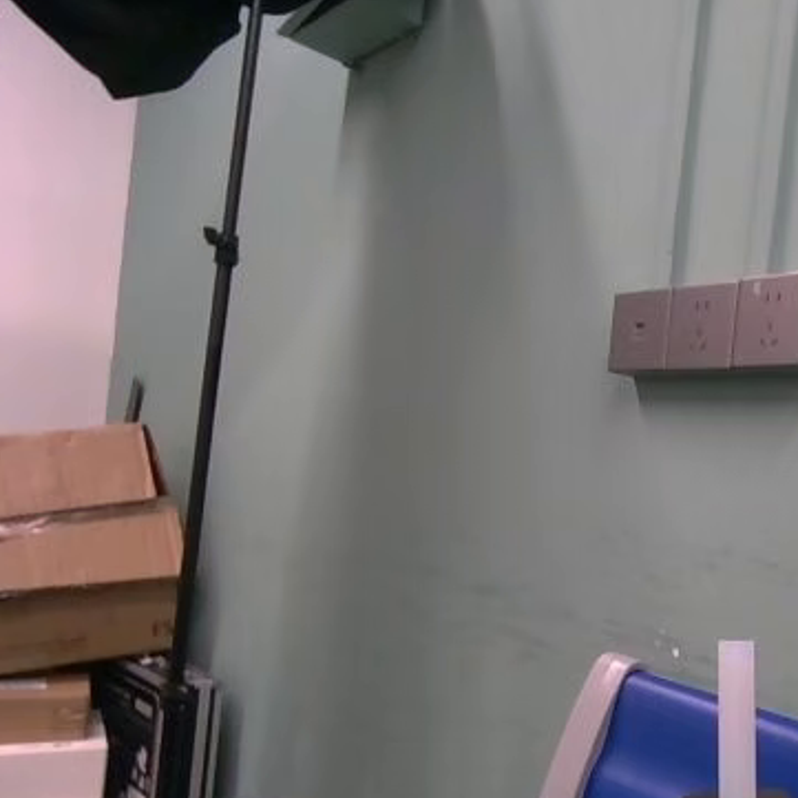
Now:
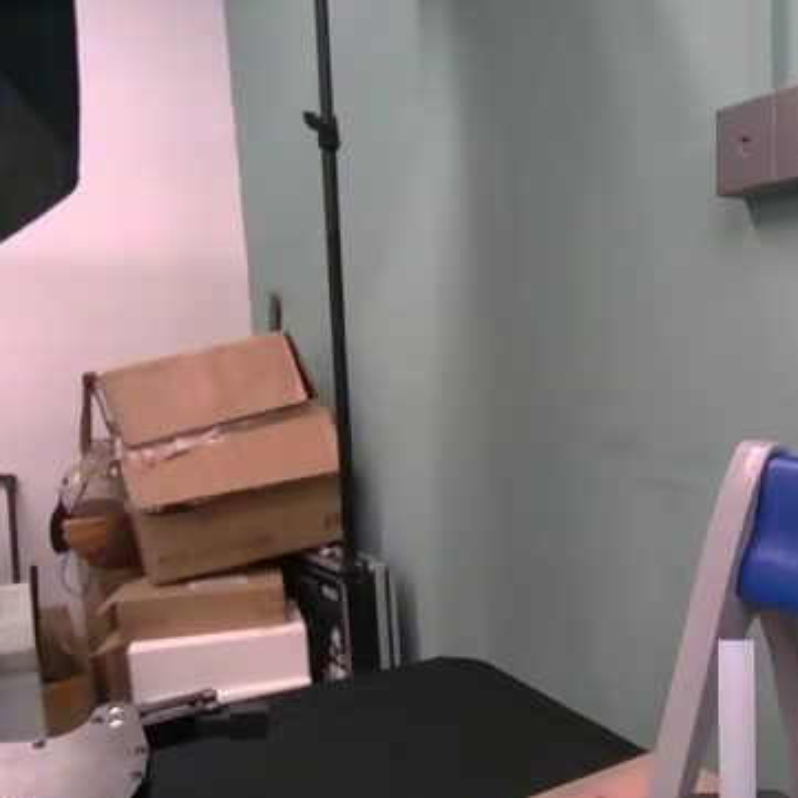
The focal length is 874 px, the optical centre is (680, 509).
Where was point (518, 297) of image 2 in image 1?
[399, 430]
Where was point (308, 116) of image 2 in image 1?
[208, 231]
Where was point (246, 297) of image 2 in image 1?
[107, 379]
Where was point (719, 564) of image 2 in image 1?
[567, 777]
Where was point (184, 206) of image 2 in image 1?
[55, 279]
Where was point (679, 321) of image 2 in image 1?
[558, 481]
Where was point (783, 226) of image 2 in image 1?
[668, 410]
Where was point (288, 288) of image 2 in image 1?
[154, 380]
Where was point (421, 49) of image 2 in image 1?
[337, 179]
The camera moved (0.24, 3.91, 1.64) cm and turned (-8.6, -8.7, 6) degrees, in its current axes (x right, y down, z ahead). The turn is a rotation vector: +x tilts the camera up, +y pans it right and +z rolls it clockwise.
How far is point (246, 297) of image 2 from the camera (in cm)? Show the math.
Match in image 1: (107, 379)
Lens distortion: too large to triangulate
Depth by eye: about 252.0 cm
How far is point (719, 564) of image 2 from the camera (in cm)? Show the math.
Match in image 1: (567, 777)
Lens distortion: small
Corrected for the turn = (567, 777) rotated by (8.6, 8.7, -6) degrees = (723, 641)
Shift in y = 641 - 564 = 77 px
Pixels from centre = 641 - 509 = 132 px
Depth = (focal length * move down - pixels from centre * move ahead) / shift = (874 * 3.91 - 132 * 1.64) / 77 = (3417.34 - 216.48) / 77 = 3200.86 / 77 = 41.6 cm
